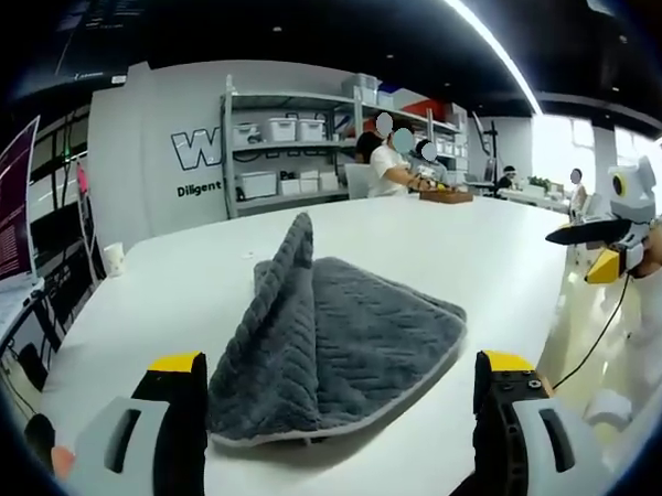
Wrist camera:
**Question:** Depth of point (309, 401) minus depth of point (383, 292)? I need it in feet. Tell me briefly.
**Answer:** -0.6 feet.

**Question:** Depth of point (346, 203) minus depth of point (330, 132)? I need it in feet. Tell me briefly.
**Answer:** -5.6 feet.

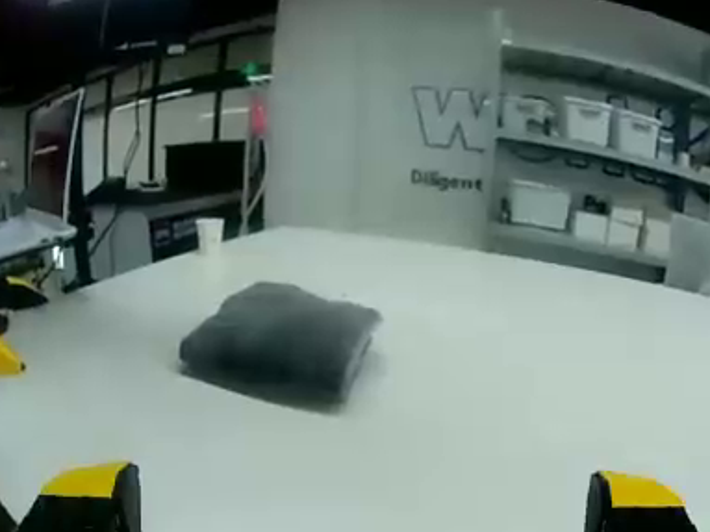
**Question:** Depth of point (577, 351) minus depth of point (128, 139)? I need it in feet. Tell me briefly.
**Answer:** -11.5 feet.

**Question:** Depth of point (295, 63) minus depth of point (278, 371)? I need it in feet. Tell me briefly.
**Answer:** 7.8 feet.

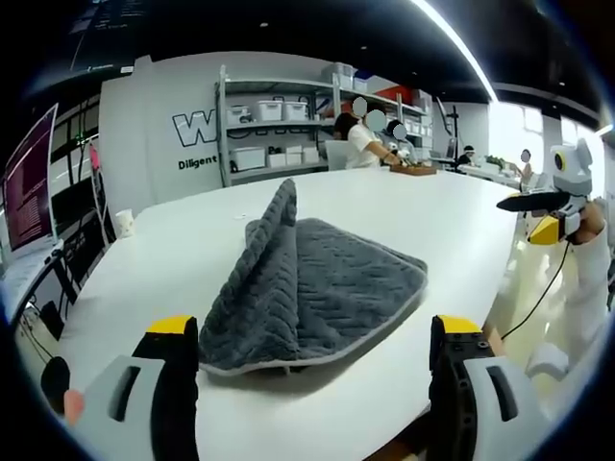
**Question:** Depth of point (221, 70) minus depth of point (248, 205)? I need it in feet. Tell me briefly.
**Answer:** 2.7 feet.

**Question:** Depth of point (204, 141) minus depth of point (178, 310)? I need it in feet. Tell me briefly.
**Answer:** 6.5 feet.

